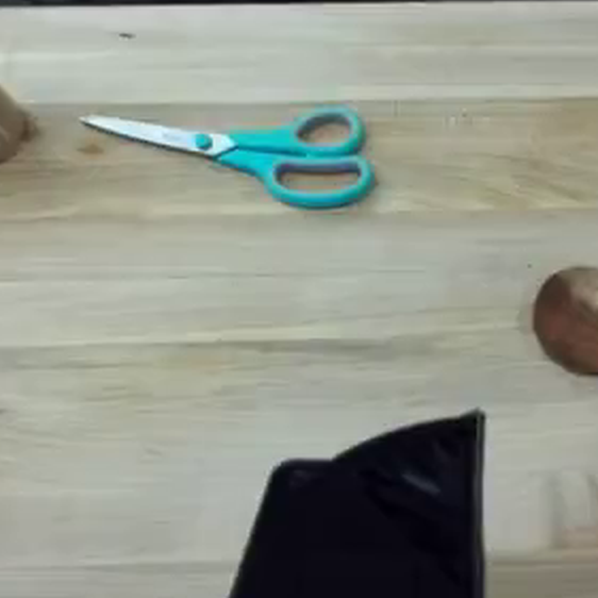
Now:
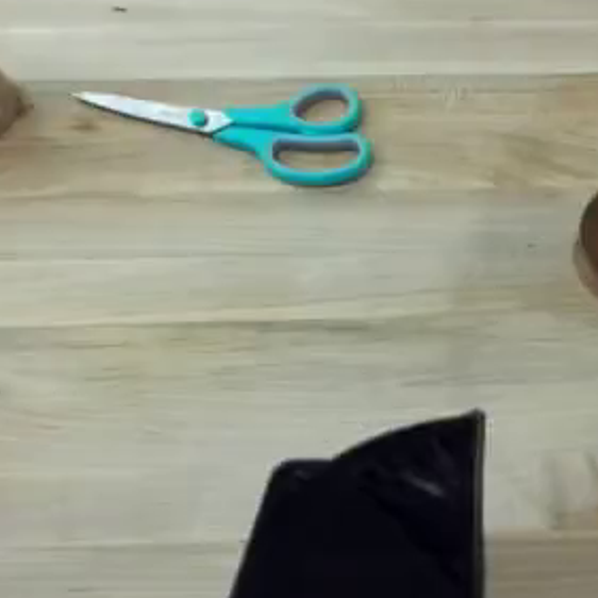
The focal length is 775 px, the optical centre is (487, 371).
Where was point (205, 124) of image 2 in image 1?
[209, 147]
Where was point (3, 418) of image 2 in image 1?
[6, 437]
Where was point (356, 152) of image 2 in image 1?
[358, 174]
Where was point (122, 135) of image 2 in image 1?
[127, 158]
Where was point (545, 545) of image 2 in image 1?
[546, 564]
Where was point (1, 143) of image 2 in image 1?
[7, 166]
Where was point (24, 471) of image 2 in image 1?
[26, 490]
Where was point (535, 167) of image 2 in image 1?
[534, 189]
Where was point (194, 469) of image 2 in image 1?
[196, 488]
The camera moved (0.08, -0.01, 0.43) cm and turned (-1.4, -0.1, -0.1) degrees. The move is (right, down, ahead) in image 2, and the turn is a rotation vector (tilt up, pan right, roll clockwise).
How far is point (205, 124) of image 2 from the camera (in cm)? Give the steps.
In image 1: (209, 147)
Lens distortion: small
With the camera's turn undone = (209, 147) rotated by (1.4, 0.1, 0.1) degrees = (209, 126)
Shift in x = 209 - 205 = 4 px, too small to triangulate
Depth by eye: about 52.6 cm
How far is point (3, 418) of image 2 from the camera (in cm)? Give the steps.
In image 1: (6, 437)
Lens distortion: small
With the camera's turn undone = (6, 437) rotated by (1.4, 0.1, 0.1) degrees = (9, 417)
Shift in x = 9 - 3 = 6 px, too small to triangulate
Depth by eye: about 47.3 cm
